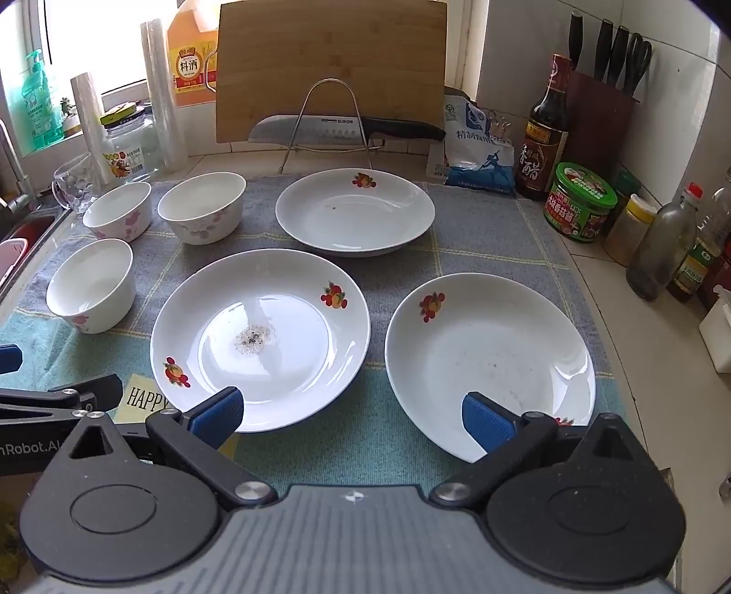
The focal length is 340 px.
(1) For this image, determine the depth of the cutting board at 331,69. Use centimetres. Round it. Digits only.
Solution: 41
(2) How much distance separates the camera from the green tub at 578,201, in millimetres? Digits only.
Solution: 369
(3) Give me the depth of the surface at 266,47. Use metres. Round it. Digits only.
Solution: 0.39
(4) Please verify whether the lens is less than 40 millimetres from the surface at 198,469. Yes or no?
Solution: no
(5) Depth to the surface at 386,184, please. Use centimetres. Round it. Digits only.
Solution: 43
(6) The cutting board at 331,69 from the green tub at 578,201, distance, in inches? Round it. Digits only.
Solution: 16
